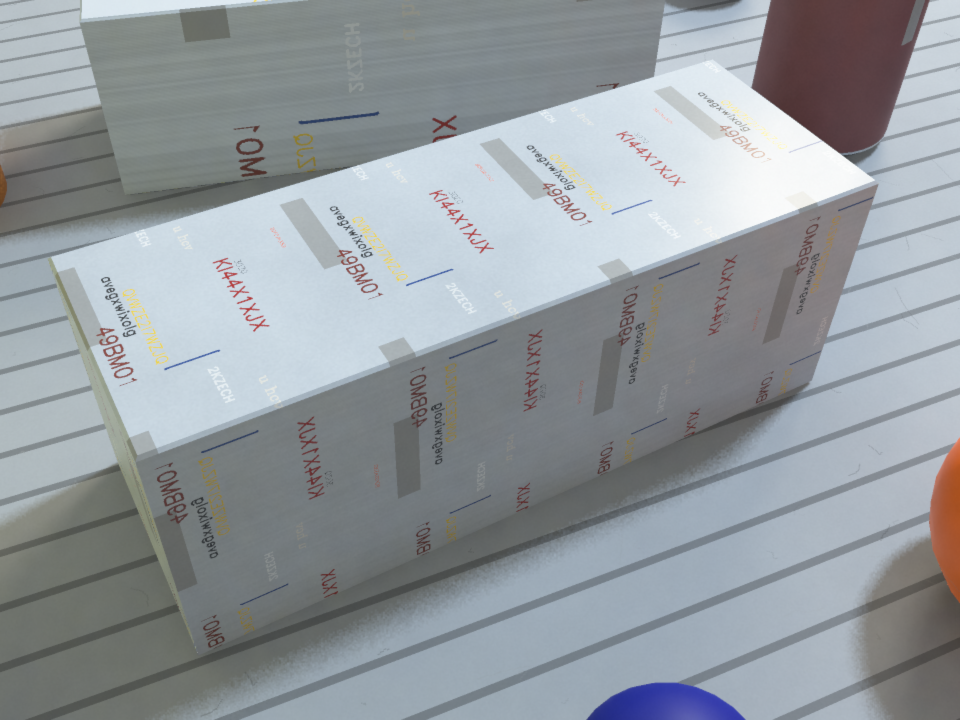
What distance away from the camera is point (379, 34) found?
14.36 inches

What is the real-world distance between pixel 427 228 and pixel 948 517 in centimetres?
13.8

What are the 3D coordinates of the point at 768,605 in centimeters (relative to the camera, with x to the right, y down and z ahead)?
(7.2, 6.1, 27.2)

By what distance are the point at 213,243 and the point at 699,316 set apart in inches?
4.72

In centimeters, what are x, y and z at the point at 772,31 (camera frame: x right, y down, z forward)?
(10.5, -11.8, 39.1)

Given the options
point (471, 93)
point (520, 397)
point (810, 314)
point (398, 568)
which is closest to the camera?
point (520, 397)

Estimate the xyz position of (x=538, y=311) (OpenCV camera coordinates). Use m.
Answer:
(0.013, -0.011, 0.239)

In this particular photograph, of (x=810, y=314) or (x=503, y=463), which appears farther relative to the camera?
(x=810, y=314)

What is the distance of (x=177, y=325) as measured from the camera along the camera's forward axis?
0.763 feet

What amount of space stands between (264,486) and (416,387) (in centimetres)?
3.8

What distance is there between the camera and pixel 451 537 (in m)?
0.281

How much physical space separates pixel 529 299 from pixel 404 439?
0.042 meters

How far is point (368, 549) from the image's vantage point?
266 millimetres

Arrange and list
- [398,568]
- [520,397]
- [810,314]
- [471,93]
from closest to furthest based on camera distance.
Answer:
[520,397], [398,568], [810,314], [471,93]

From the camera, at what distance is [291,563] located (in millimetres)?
253

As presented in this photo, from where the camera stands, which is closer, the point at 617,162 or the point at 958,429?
the point at 617,162

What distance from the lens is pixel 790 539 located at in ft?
0.939

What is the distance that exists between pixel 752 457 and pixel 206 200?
208 millimetres

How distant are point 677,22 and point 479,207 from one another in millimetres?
260

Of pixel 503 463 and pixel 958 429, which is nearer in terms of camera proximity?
pixel 503 463

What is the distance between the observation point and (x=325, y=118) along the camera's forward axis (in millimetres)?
382

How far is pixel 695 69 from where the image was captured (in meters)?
0.311

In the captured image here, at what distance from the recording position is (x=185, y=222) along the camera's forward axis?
257mm
